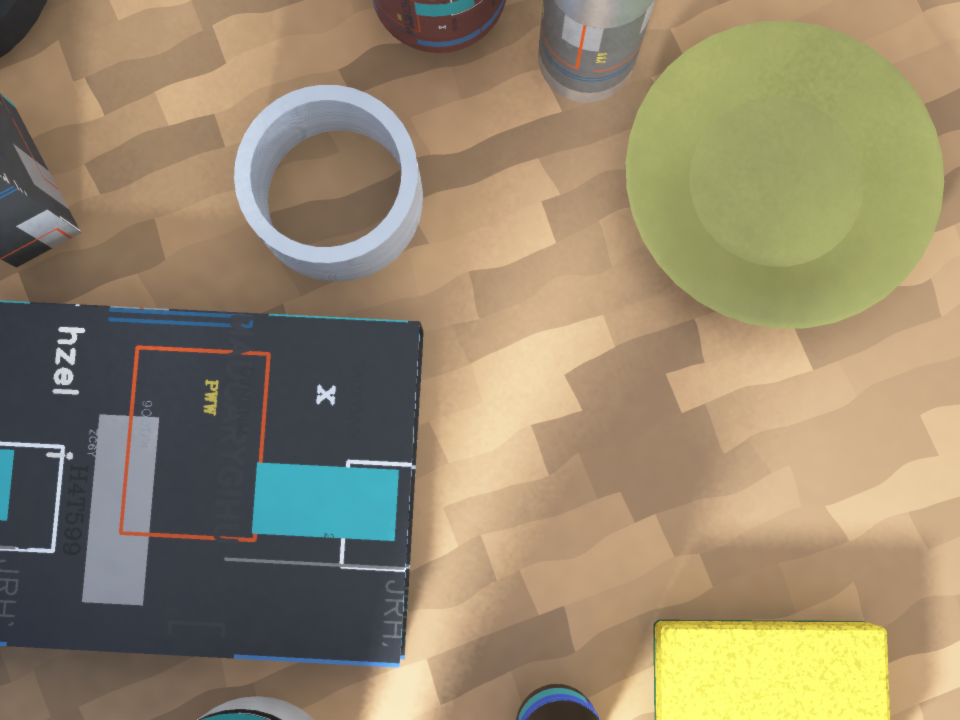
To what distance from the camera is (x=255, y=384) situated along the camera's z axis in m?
0.592

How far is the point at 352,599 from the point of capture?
57.8cm

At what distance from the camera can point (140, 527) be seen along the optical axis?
0.583 m

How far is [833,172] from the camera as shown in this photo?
633 millimetres

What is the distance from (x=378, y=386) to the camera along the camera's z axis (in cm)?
59.1

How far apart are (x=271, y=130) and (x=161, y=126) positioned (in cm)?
8.1

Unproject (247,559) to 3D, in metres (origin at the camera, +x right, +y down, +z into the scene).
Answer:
(-0.114, 0.098, 0.581)

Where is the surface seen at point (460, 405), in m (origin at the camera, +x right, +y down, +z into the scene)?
(-0.010, 0.024, 0.623)

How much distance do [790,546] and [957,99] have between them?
26.0 cm

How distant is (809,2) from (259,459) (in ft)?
1.268

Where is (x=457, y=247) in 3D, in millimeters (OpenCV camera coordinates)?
(-12, -60, 634)

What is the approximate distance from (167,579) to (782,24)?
427 mm

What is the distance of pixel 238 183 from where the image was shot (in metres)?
0.591

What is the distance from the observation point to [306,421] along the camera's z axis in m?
0.589

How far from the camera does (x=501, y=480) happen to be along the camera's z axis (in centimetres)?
61.8

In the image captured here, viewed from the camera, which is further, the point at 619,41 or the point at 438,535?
the point at 438,535

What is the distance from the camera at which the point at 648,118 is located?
62.3 cm

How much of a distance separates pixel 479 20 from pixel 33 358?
0.287 metres

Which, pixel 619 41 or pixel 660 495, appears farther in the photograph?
pixel 660 495

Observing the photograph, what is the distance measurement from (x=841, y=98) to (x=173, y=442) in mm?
394
